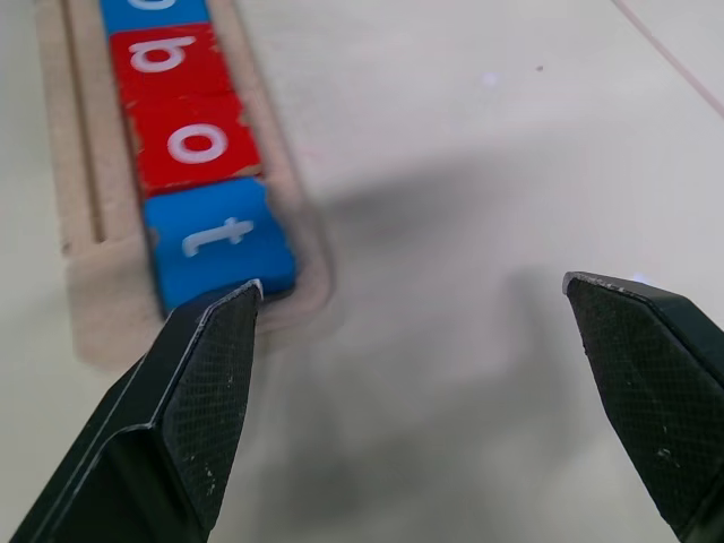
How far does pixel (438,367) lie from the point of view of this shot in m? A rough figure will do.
0.11
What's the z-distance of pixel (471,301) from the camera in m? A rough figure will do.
0.12
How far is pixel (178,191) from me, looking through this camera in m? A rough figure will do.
0.12
